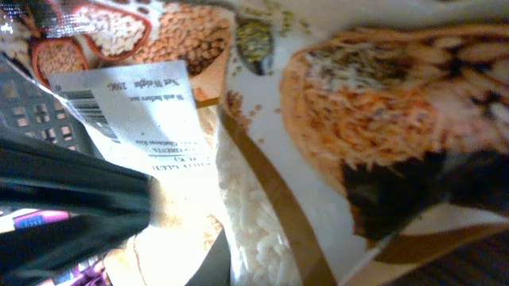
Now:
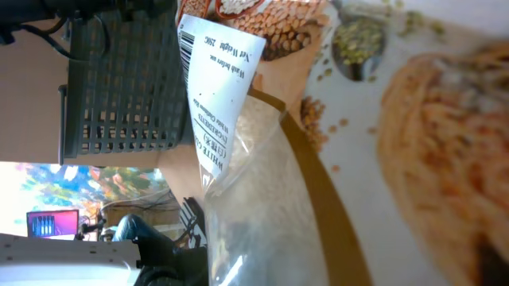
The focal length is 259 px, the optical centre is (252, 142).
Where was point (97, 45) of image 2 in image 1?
out of view
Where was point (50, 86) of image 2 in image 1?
out of view
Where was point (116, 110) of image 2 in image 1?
out of view
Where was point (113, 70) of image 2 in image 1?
out of view
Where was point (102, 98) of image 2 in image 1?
out of view
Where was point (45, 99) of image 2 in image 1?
out of view
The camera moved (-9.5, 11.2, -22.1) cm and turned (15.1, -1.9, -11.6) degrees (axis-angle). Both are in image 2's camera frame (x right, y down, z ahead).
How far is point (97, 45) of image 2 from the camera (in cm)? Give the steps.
In image 1: out of view, so can't triangulate
Estimated depth: about 45.7 cm
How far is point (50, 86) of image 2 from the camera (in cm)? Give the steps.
In image 1: out of view, so can't triangulate
Estimated depth: about 69.8 cm
